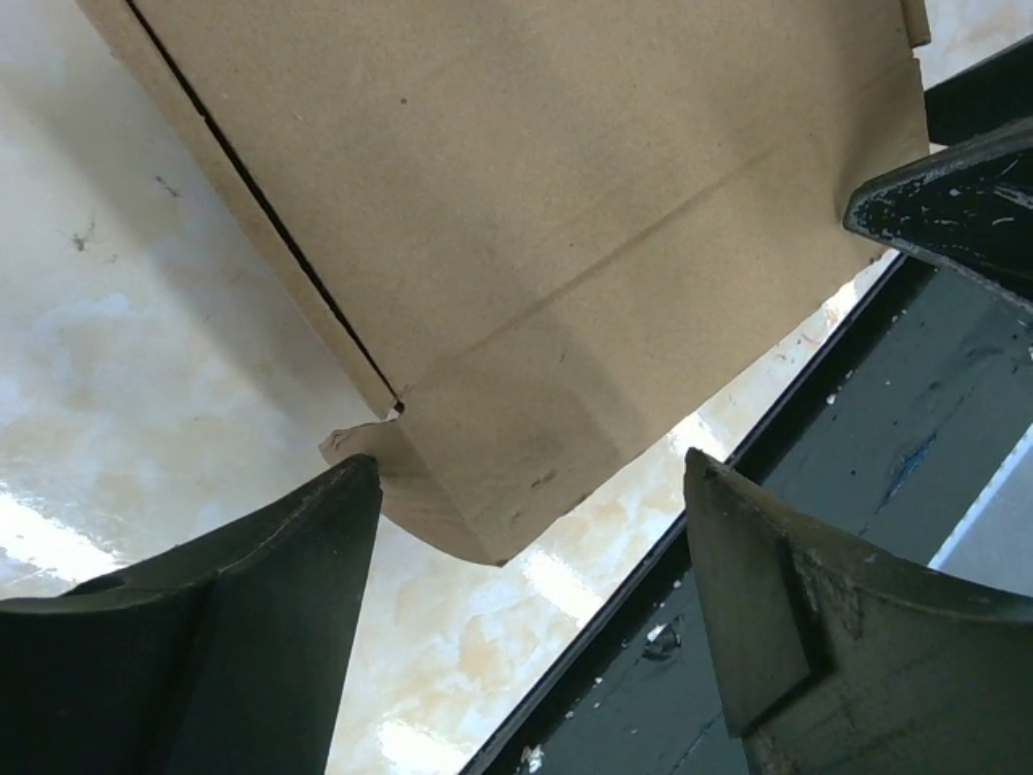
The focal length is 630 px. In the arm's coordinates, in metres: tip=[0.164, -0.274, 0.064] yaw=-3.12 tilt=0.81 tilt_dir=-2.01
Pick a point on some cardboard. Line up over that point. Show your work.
Cardboard: pixel (546, 217)
Where the gripper would land: (527, 468)
Gap right in the picture ≈ 0.004 m
Gap up in the picture ≈ 0.058 m
Picture right, in the arm's axes = (cos(yaw), sin(yaw)) = (cos(-3.12), sin(-3.12)) = (-1.000, -0.022)
Picture up, in the arm's axes = (-sin(yaw), cos(yaw)) = (0.022, -1.000)
Move = gap right × picture right + gap up × picture up = 0.004 × (-1.000, -0.022) + 0.058 × (0.022, -1.000) = (-0.003, -0.058) m
Goal = tip + move = (0.164, -0.274) + (-0.003, -0.058) = (0.161, -0.332) m
Distance to move = √((-0.003)² + (-0.058)²) = 0.058 m
Already lined up (within 0.02 m)? 0.058 ≥ 0.02, so no
